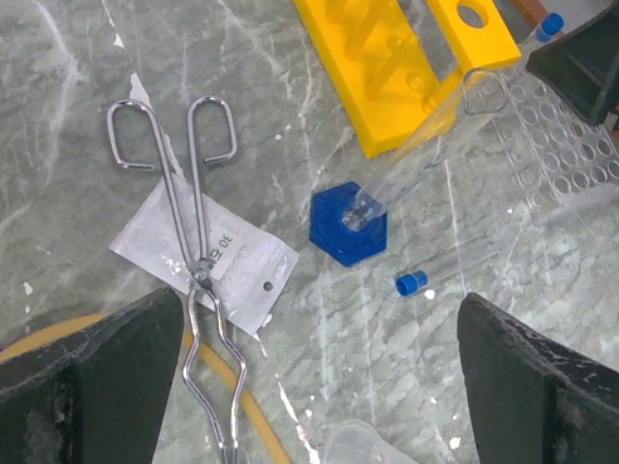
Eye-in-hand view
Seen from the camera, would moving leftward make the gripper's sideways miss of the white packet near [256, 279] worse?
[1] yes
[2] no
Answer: 2
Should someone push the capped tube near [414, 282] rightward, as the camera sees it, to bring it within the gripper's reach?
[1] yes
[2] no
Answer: 2
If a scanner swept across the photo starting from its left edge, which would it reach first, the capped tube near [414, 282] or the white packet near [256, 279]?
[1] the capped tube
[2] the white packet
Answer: 2
